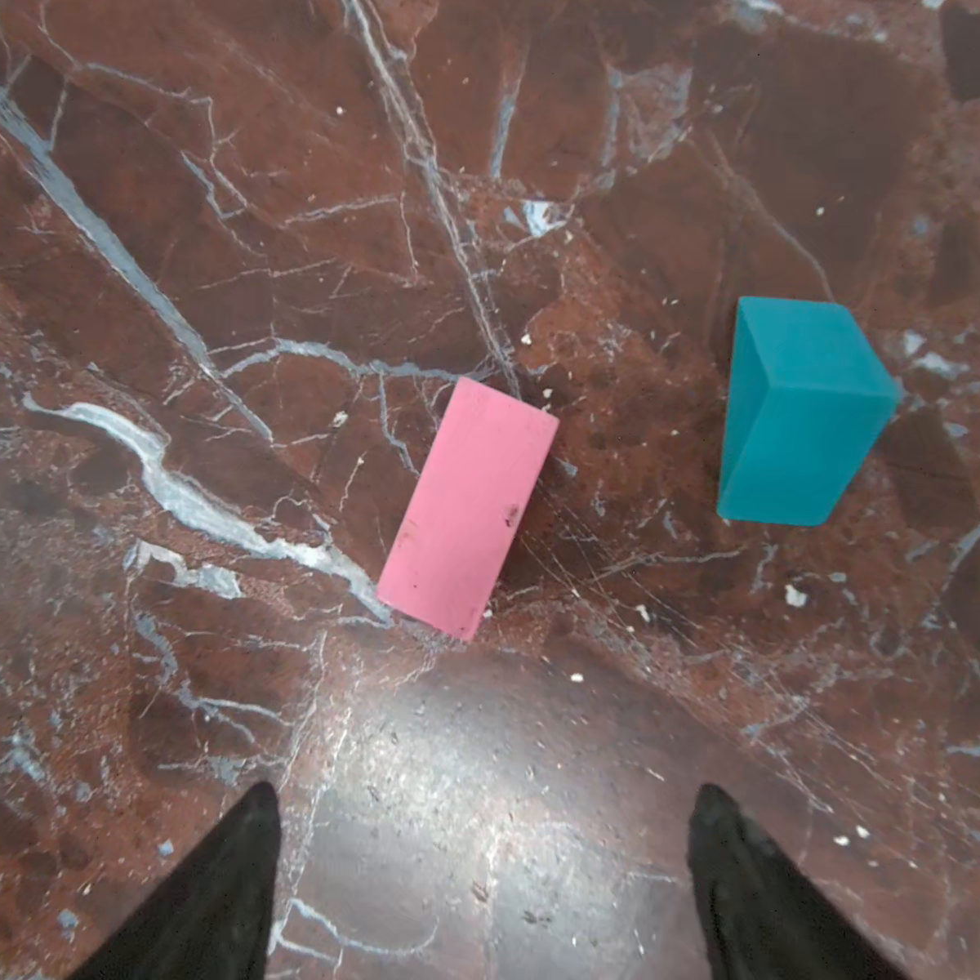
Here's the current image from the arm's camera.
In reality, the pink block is 1.2 in wide.
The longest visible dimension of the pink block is 2.4 in.
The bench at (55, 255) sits 6.6 in from the camera.
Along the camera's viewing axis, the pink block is 5.8 in out.
